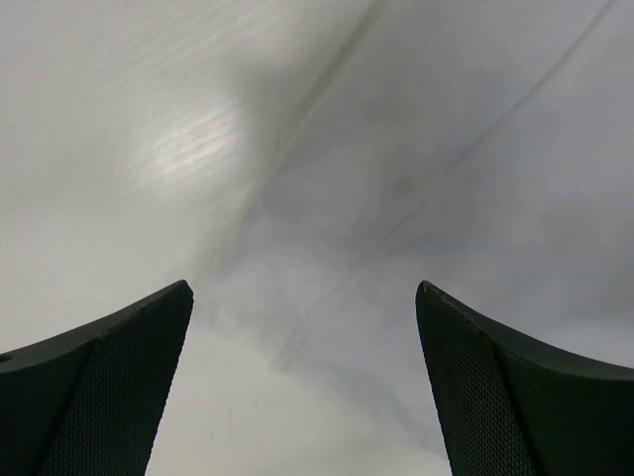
Q: how far away is the spot at x=574, y=128 from the spot at x=88, y=311
Use centimeters. Just the number.
A: 28.4
Q: how far away is the spot at x=456, y=334 from the spot at x=420, y=422
Use centimeters. Just the number.
A: 20.1
Q: how far away is the spot at x=141, y=54 from the spot at x=434, y=325
Use centimeters. Just the number.
A: 16.8
